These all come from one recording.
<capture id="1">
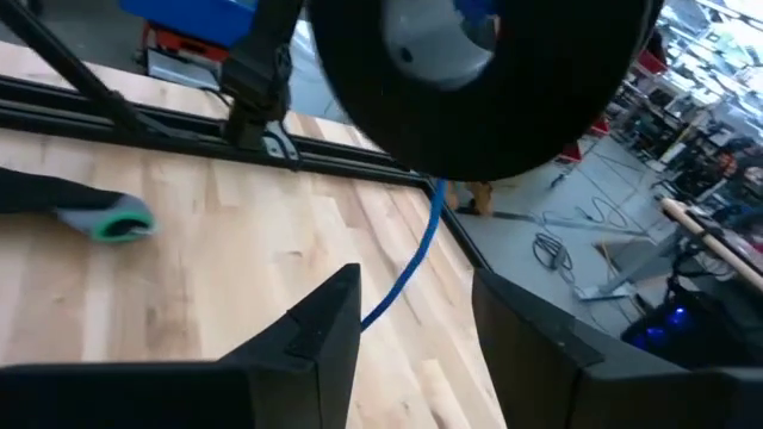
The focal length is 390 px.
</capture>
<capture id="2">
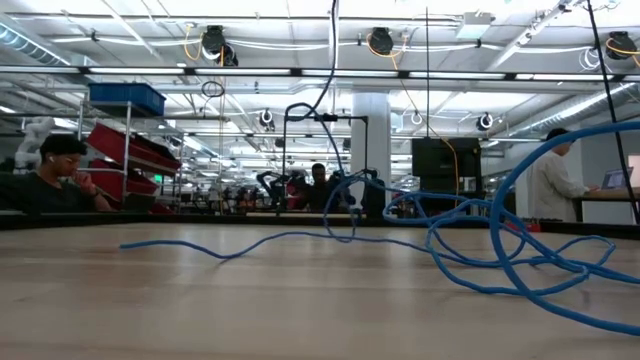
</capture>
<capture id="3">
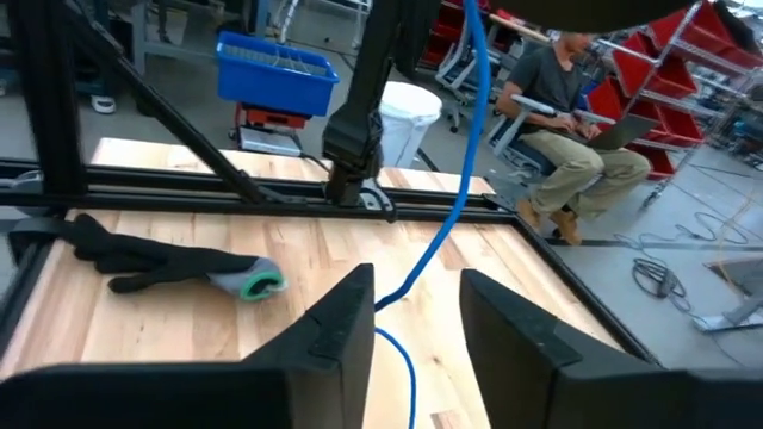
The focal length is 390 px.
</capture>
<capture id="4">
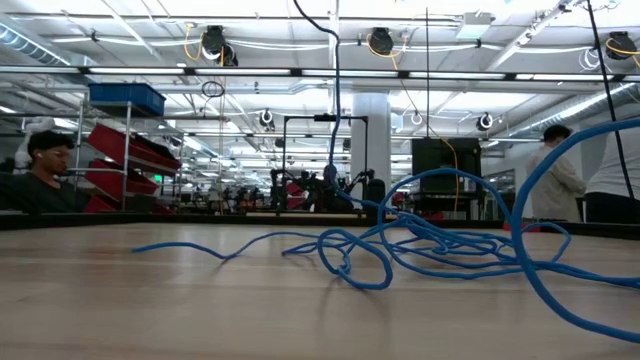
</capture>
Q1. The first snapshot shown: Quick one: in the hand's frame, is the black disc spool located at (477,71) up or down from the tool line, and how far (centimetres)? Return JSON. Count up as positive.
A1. {"up_cm": 5.6}

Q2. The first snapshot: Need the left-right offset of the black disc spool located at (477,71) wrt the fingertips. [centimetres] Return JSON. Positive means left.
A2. {"left_cm": -0.8}

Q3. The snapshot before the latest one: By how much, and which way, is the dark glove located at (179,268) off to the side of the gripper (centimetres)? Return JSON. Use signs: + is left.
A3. {"left_cm": 22.9}

